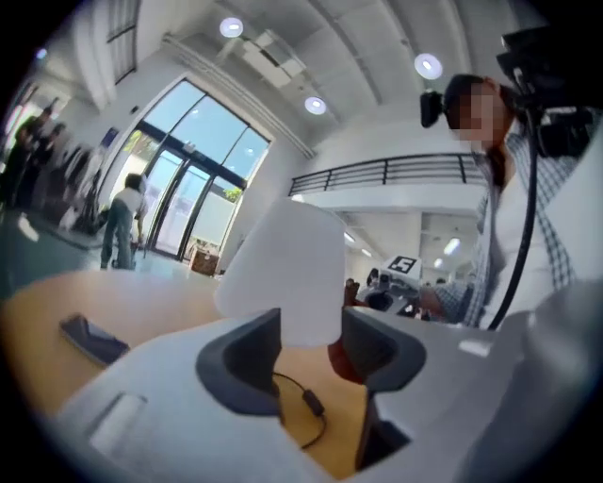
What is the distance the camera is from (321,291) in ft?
0.56

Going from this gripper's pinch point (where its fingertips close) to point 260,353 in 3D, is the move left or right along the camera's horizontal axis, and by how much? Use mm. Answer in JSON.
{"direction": "left", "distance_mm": 33}

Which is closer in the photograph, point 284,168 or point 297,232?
point 297,232

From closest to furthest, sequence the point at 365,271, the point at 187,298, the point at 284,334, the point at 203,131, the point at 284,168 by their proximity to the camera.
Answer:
the point at 284,334 → the point at 187,298 → the point at 203,131 → the point at 284,168 → the point at 365,271

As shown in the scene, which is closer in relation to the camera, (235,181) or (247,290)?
(247,290)

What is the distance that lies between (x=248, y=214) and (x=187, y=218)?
4.842 feet

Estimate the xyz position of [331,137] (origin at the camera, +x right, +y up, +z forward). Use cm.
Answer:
(73.9, 308.8, 367.5)

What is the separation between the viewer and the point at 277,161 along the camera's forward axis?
3.76m

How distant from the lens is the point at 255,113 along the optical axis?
296.1cm

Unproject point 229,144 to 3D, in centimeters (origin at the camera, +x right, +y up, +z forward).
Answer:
(-200.2, 247.4, 300.1)

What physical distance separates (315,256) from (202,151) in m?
4.06

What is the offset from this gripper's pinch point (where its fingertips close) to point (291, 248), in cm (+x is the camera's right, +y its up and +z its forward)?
(-2.6, 4.3, 6.2)

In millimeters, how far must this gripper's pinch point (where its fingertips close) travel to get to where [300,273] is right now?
60

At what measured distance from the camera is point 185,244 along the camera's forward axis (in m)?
2.70

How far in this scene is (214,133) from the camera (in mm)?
2657

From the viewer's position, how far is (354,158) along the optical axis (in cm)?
296.4

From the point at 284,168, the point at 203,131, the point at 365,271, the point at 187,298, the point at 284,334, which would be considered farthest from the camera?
the point at 365,271

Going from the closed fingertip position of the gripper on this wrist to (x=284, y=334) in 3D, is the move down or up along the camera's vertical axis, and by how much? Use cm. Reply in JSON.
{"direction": "down", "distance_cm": 5.6}

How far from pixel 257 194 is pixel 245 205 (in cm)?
44.3

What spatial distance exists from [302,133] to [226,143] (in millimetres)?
2342

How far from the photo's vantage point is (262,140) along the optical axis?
11.732 ft

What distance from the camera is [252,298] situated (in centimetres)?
14.9

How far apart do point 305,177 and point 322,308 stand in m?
4.16

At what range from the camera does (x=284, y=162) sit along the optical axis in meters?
3.89

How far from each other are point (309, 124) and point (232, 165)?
2.78m

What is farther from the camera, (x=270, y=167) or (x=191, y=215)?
(x=270, y=167)

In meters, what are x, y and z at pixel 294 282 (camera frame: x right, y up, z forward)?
(-0.014, -0.050, 0.161)
